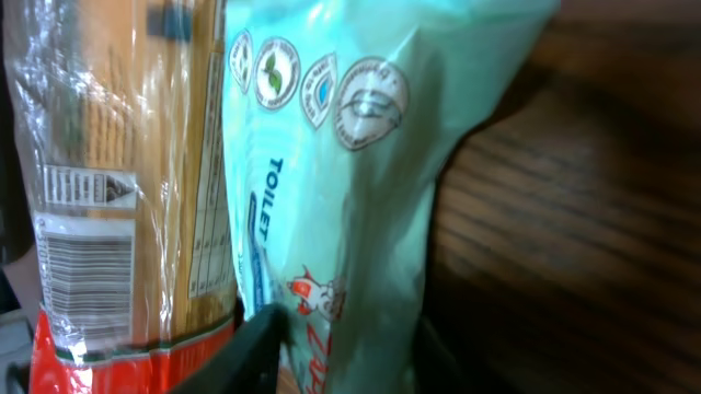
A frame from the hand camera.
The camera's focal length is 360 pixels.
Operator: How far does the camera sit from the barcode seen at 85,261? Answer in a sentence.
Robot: From the lens, the barcode seen at 85,261 is about 10 cm away.
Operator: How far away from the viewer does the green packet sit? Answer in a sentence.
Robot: Along the camera's viewing axis, the green packet is 6 cm out.
